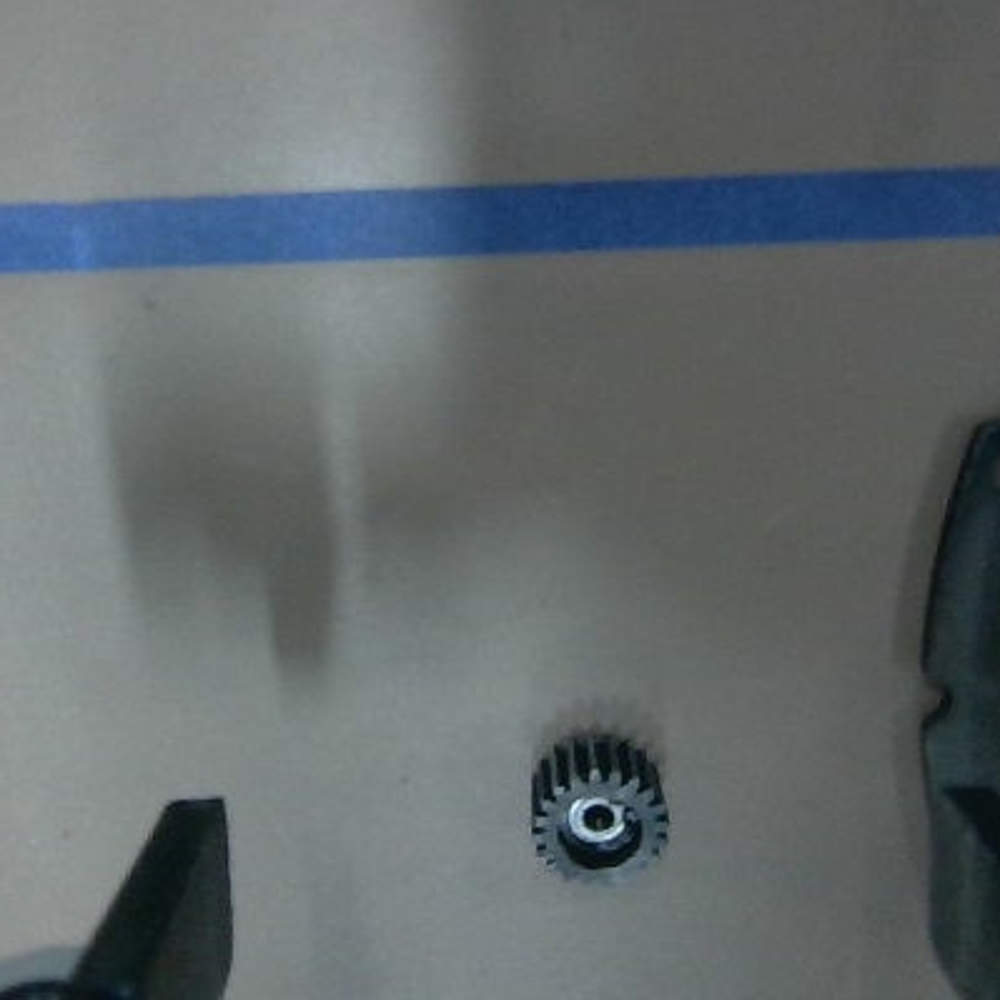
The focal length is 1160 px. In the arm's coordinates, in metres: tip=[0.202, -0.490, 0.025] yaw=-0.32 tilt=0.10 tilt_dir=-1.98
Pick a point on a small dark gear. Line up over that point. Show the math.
Small dark gear: pixel (602, 818)
Spot straight below the gripper: (562, 722)
Offset right in the picture ~ 0.006 m
Offset up in the picture ~ -0.016 m
Picture right, in the arm's axes = (cos(yaw), sin(yaw)) = (cos(-0.32), sin(-0.32)) = (0.949, -0.315)
Picture up, in the arm's axes = (-sin(yaw), cos(yaw)) = (0.315, 0.949)
Move = offset right * picture right + offset up * picture up = 0.006 * (0.949, -0.315) + (-0.016) * (0.315, 0.949) = (0.001, -0.017) m
New position = tip + move = (0.202, -0.490) + (0.001, -0.017) = (0.203, -0.507) m
Distance to move = sqrt(0.001**2 + (-0.017)**2) = 0.017 m
Lined up to begin with (within 0.02 m)? 0.017 < 0.02, so yes
